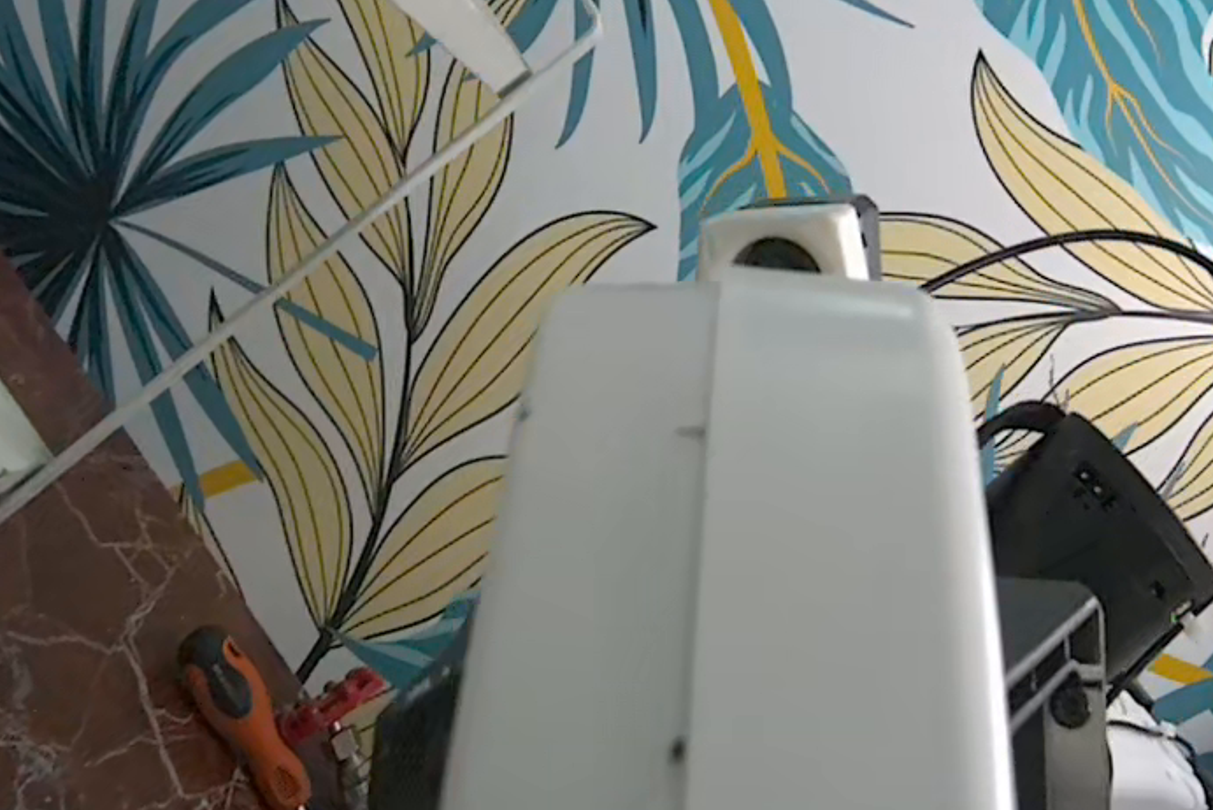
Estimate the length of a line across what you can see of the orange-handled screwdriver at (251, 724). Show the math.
Real size ~ 10.3 cm
Edges: (190, 637), (306, 802)
Size in pixels = sqrt((306 - 190)**2 + (802 - 637)**2) = 202 px
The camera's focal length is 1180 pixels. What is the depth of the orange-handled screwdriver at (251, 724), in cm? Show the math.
Distance from the camera = focal length * real size / size in pixels = 1180 * 10.3 / 202 = 60.2 cm
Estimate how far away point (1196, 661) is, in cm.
77.9
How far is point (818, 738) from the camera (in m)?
0.082
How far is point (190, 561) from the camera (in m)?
0.700
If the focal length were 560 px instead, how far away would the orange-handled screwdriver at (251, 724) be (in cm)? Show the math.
Distance from the camera = focal length * real size / size in pixels = 560 * 10.3 / 202 = 28.6 cm
